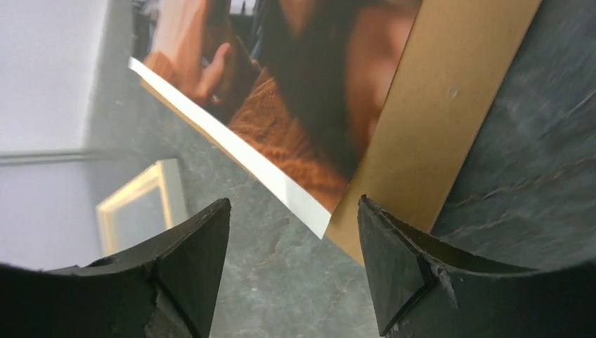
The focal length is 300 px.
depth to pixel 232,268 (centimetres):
27.7
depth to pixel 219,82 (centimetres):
25.4
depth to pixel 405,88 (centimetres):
13.6
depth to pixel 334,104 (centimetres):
16.8
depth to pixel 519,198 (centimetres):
11.2
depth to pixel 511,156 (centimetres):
11.2
